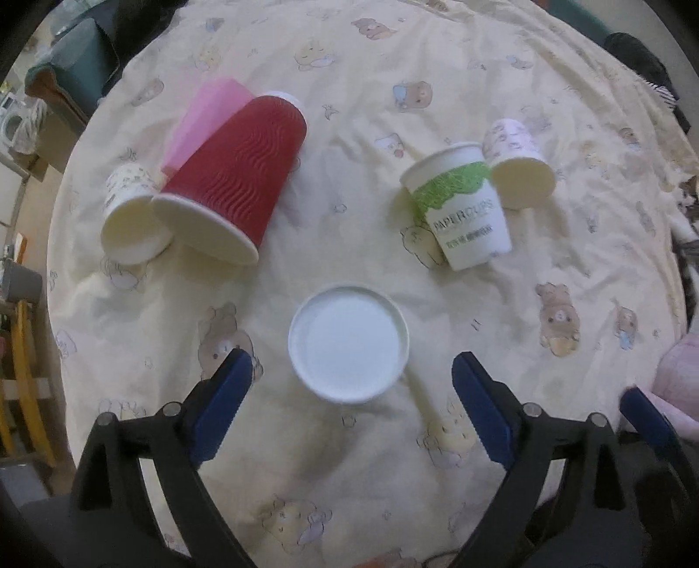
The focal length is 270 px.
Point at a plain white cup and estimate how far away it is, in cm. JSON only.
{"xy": [349, 342], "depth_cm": 11.5}
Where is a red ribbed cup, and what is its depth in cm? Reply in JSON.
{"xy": [231, 175], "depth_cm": 14.0}
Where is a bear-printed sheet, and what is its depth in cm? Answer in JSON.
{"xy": [568, 271], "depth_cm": 21.0}
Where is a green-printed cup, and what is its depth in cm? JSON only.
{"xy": [459, 206], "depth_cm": 16.6}
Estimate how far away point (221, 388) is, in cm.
8.3
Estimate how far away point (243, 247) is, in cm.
15.6
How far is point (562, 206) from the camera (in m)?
0.22
